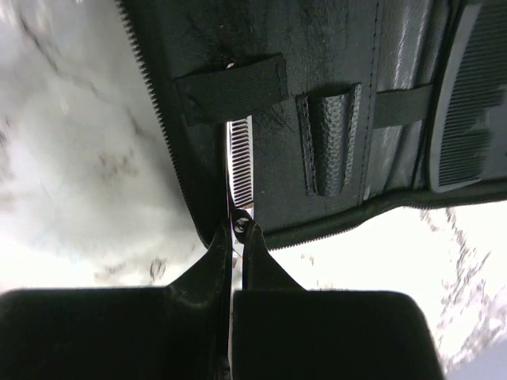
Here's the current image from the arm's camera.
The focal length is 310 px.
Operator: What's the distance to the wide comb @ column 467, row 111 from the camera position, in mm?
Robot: 156 millimeters
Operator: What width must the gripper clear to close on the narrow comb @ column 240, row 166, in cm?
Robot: 1.1 centimeters
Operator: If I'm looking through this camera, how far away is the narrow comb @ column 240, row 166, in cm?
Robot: 13.6 centimeters
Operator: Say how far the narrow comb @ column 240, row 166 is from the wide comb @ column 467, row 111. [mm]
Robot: 119 millimeters
